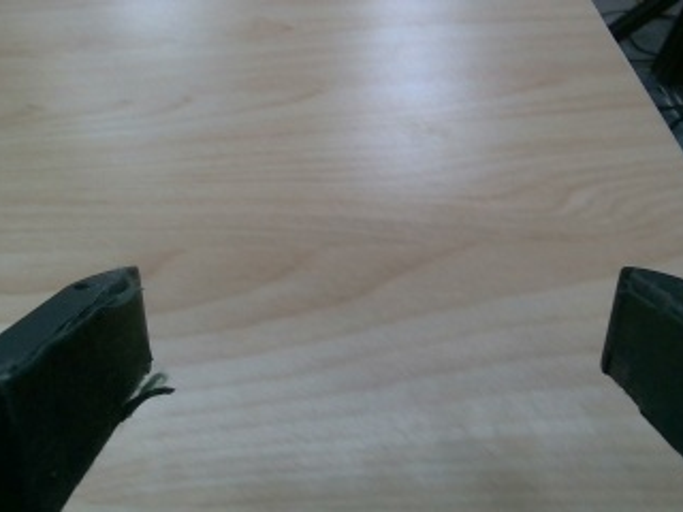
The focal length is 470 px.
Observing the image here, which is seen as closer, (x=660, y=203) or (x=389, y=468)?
(x=389, y=468)

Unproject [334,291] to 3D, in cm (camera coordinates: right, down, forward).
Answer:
(-0.3, 1.2, 16.0)

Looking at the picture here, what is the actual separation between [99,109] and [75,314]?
7.90 inches

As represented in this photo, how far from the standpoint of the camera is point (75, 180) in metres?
0.201

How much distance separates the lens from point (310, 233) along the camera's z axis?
0.574ft

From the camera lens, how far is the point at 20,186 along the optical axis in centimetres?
20.2

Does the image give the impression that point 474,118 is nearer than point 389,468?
No

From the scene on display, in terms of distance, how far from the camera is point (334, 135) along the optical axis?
20.7cm

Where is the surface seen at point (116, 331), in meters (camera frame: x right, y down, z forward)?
(-0.037, 0.012, 0.075)

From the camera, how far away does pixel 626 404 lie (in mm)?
131

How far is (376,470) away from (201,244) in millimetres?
101

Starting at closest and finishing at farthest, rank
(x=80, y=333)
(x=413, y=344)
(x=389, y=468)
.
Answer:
(x=80, y=333)
(x=389, y=468)
(x=413, y=344)

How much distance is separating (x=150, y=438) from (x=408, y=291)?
0.301 feet

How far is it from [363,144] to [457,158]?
0.040m

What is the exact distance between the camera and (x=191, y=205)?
0.615 ft

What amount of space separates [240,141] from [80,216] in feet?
0.242

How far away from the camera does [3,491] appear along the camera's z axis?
56mm

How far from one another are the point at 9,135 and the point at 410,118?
0.195 meters

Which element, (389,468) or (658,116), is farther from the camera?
(658,116)

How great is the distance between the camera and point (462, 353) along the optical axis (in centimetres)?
14.3

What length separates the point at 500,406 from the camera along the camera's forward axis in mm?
133

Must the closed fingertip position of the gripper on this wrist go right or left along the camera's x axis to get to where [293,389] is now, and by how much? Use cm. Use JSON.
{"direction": "left", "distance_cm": 2.2}

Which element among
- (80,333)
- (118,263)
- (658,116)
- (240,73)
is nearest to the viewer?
(80,333)

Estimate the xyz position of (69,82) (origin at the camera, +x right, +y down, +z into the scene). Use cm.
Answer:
(-14.8, -9.4, 24.8)

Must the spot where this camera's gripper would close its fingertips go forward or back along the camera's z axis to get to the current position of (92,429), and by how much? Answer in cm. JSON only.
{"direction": "back", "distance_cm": 4.3}

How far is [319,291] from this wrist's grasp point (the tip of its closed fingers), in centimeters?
5.0

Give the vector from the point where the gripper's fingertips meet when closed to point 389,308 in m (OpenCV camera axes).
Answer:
(0.008, 0.011, 0.042)
